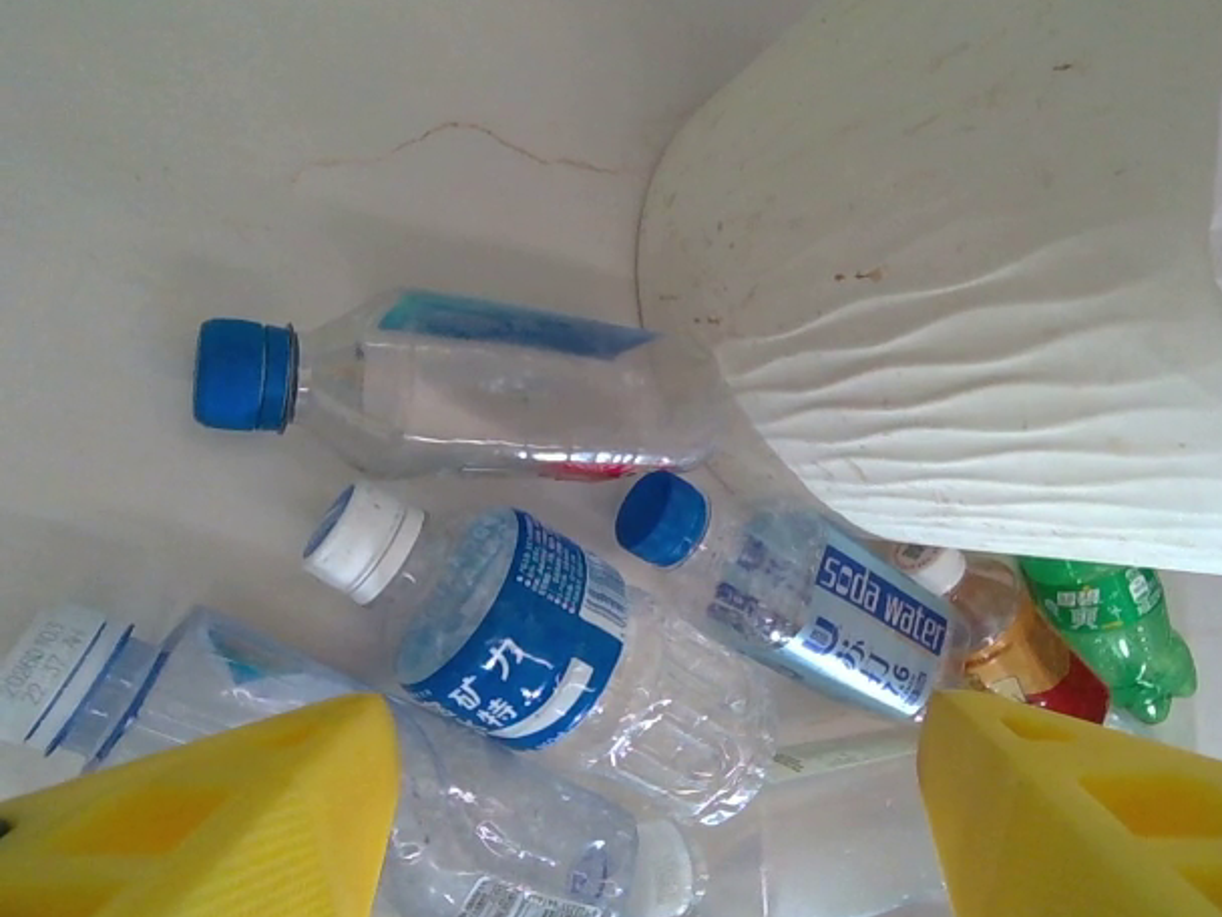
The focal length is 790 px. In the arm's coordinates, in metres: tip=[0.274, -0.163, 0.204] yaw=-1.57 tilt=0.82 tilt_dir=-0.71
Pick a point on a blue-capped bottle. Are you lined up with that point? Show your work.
Blue-capped bottle: at (483, 381)
Spot straight below the gripper: (315, 621)
Gap right in the image ≈ 0.033 m
Gap up in the image ≈ 0.070 m
Image right, in the arm's axes = (cos(yaw), sin(yaw)) = (cos(-1.57), sin(-1.57)) = (0.001, -1.000)
Image up, in the arm's axes = (-sin(yaw), cos(yaw)) = (1.000, 0.001)
Move = gap right × image right + gap up × image up = 0.033 × (0.001, -1.000) + 0.070 × (1.000, 0.001) = (0.070, -0.033) m
Target = tip + move = (0.274, -0.163) + (0.070, -0.033) = (0.344, -0.196) m
Length of the move = √(0.070² + (-0.033)²) = 0.077 m
Lined up (within 0.02 m)? 0.077 ≥ 0.02, so no
